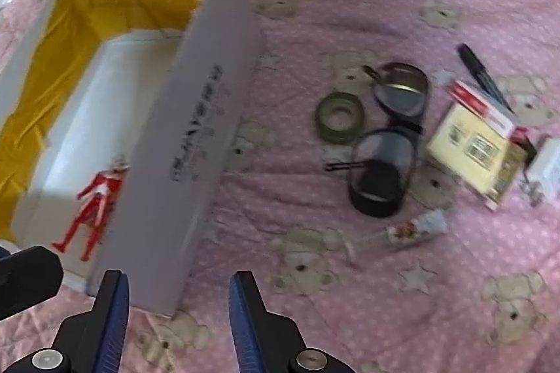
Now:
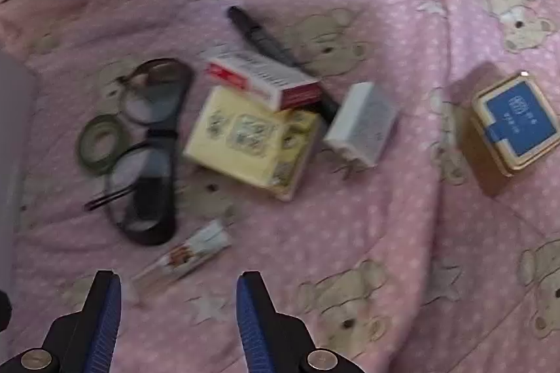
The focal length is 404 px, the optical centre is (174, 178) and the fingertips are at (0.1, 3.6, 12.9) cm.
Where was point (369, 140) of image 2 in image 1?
[554, 182]
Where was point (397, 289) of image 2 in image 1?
[551, 296]
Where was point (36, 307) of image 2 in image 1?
[237, 247]
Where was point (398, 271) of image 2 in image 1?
[553, 284]
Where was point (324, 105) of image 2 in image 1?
[526, 146]
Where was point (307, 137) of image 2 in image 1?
[517, 165]
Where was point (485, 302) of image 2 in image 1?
out of view
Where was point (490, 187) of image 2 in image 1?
out of view
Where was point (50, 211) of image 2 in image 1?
[272, 162]
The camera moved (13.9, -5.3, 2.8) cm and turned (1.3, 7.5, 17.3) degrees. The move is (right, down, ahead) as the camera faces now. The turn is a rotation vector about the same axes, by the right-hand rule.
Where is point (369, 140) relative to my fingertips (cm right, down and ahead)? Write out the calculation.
In image 1: (554, 182)
Lens distortion: too large to triangulate
Depth: about 21.5 cm
Right of the camera: about 11.3 cm
Down from the camera: about -2.2 cm
From the fingertips = (right, down, depth) - fingertips = (11.3, -2.2, 21.5) - (0.1, 3.6, 12.9) = (11.2, -5.8, 8.6) cm
Between the fingers? no
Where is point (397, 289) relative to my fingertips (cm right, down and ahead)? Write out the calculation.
In image 1: (551, 296)
Lens distortion: too large to triangulate
Depth: about 19.0 cm
Right of the camera: about 12.1 cm
Down from the camera: about 6.0 cm
From the fingertips = (right, down, depth) - fingertips = (12.1, 6.0, 19.0) - (0.1, 3.6, 12.9) = (12.0, 2.4, 6.1) cm
Between the fingers? no
